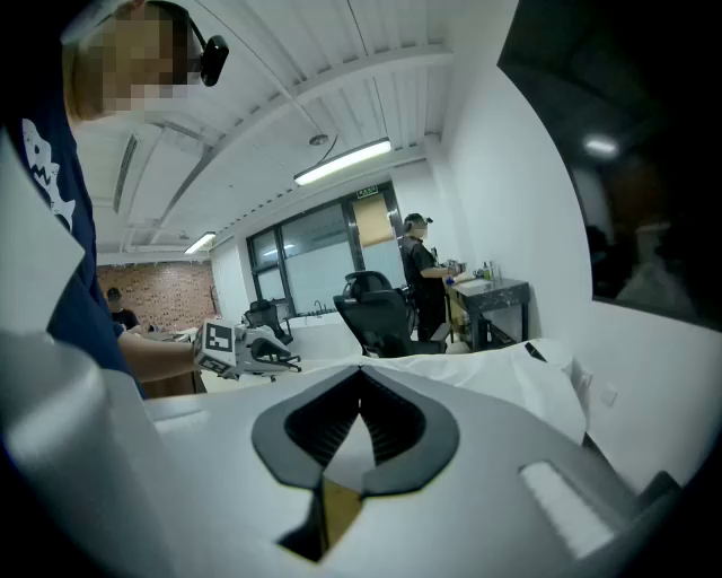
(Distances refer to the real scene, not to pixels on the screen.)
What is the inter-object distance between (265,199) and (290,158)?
1.16m

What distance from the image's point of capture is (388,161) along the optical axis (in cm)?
226.7

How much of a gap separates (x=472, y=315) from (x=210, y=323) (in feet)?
4.50

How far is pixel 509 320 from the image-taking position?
122.5 centimetres

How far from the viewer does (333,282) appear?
3.15 metres

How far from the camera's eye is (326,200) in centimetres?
289.7

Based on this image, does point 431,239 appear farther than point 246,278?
No

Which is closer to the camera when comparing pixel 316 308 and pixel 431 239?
pixel 431 239

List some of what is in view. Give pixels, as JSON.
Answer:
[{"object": "cloth", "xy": [509, 379]}]

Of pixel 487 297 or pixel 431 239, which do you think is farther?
pixel 431 239

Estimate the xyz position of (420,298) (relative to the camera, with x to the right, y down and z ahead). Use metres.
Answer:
(0.558, 0.146, 1.582)

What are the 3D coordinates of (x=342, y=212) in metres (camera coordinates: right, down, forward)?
(-0.360, -1.299, 2.996)

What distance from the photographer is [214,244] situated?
3.47 meters

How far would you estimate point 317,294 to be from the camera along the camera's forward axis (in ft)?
10.69

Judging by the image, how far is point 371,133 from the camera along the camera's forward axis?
1.79 metres

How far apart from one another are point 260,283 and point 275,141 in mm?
3022

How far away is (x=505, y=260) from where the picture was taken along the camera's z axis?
1.23 meters

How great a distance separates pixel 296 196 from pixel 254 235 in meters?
1.65
